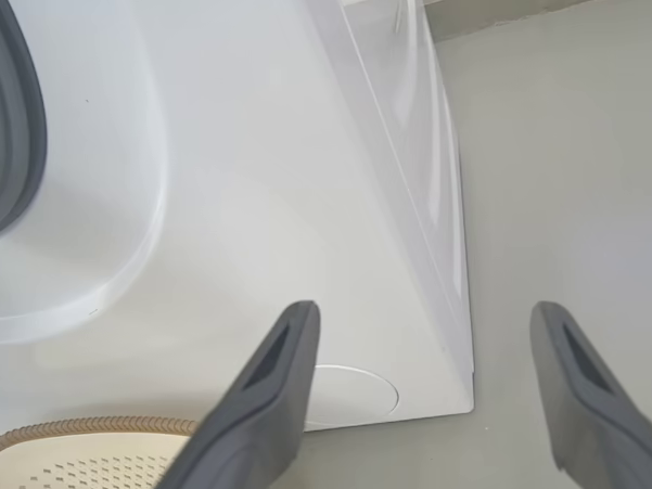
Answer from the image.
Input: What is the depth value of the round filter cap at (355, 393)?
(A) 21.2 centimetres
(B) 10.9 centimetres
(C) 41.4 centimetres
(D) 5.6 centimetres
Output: C
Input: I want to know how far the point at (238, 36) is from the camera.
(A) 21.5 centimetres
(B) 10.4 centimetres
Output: A
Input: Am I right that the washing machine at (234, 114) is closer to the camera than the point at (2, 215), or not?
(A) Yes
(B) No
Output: A
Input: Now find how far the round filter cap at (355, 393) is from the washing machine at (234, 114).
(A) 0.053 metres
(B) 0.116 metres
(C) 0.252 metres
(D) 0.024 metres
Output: C
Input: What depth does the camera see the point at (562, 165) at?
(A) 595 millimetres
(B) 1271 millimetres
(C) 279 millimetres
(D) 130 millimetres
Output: A
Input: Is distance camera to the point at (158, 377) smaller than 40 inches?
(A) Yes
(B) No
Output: A
